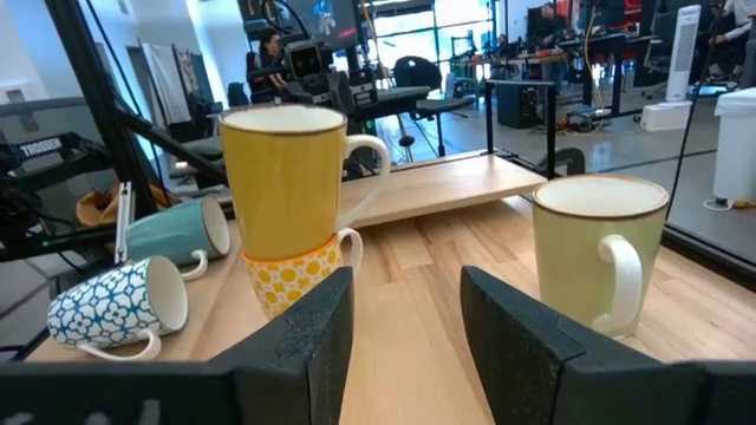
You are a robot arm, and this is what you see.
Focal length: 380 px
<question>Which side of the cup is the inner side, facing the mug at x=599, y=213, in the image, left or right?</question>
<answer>right</answer>
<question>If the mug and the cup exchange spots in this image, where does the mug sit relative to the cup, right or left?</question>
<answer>left</answer>
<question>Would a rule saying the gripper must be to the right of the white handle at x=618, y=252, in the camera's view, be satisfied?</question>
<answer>no</answer>
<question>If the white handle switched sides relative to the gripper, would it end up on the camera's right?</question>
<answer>no</answer>
